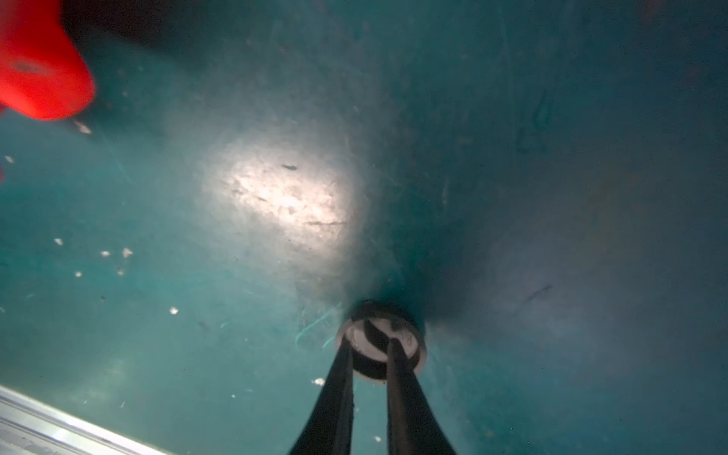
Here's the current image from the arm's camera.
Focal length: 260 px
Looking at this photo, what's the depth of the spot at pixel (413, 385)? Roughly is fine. Looks like 3 inches.
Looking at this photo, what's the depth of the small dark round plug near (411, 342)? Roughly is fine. Looks like 4 inches.
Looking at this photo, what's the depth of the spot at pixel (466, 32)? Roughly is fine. Looks like 3 inches.
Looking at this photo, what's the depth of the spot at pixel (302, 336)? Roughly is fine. Looks like 5 inches.
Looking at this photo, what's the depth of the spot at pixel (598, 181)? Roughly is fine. Looks like 3 inches.
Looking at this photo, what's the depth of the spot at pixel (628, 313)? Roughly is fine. Looks like 4 inches.
